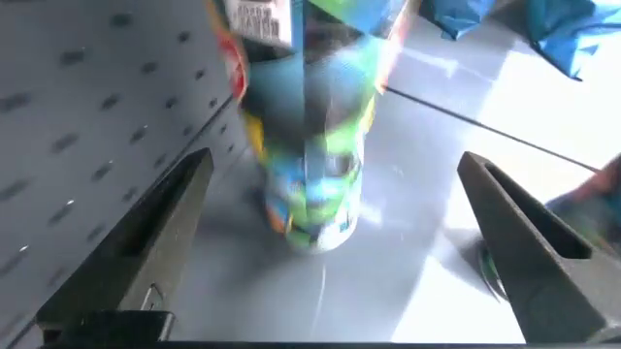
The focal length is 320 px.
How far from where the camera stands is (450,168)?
0.842 ft

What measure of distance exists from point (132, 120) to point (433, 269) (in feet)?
0.667

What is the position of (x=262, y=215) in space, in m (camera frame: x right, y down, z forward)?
(-0.034, 0.028, 0.234)

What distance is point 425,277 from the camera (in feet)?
0.699

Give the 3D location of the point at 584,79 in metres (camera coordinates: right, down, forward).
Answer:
(0.260, -0.092, 0.302)

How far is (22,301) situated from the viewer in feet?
0.492

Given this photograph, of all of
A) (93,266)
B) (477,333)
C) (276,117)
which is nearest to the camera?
(93,266)

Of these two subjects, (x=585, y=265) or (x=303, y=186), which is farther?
(x=303, y=186)

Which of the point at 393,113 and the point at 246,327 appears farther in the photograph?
the point at 393,113

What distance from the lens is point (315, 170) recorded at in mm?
121

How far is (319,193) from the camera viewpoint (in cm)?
13.6

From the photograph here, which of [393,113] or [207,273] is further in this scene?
[393,113]

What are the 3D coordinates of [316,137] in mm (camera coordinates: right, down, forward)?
(2, -13, 106)

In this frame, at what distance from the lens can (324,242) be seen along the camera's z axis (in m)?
0.184

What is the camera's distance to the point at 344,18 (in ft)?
0.236

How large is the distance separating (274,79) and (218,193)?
16.8 cm

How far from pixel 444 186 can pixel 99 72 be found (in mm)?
231

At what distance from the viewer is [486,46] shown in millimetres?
330

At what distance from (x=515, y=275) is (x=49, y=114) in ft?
0.563

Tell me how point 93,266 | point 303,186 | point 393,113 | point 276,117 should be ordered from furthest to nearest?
1. point 393,113
2. point 303,186
3. point 276,117
4. point 93,266

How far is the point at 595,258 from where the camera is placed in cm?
7.4

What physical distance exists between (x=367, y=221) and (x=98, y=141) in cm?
17.1

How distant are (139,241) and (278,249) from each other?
0.145 m
